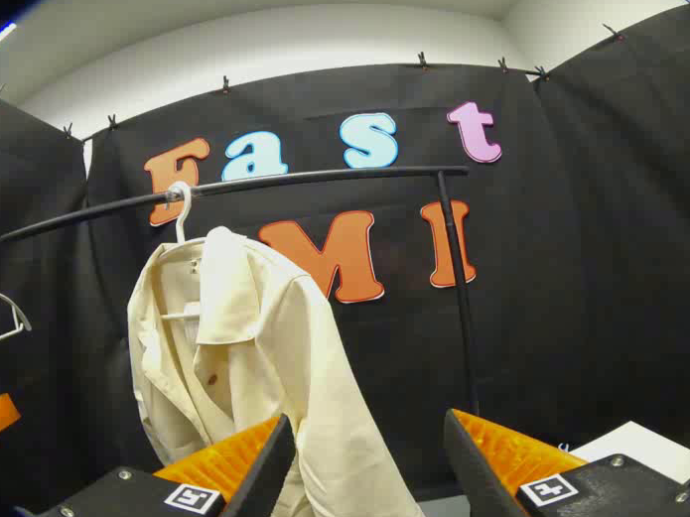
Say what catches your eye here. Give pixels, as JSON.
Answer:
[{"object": "white sheet", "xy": [636, 450]}]

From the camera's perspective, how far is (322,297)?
317mm

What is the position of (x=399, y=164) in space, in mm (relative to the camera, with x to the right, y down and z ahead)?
(192, -384, 1074)

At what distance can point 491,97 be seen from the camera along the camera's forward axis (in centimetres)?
109.7

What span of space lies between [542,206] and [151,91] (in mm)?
1912

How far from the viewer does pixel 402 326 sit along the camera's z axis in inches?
41.26

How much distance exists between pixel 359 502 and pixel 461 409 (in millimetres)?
965

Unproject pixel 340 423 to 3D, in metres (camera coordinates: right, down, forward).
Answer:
(-0.007, 0.189, 0.281)

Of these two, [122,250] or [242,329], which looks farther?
[122,250]

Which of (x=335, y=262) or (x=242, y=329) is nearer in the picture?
(x=242, y=329)

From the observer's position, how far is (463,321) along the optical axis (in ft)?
1.727

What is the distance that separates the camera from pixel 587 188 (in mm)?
1008

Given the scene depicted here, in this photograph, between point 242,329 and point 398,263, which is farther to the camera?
point 398,263

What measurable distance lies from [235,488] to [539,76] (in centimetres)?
180.4

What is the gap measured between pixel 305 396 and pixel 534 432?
1.309m

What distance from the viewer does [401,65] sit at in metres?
1.123

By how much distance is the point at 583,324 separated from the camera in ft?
3.343

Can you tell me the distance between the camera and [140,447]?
3.221 feet
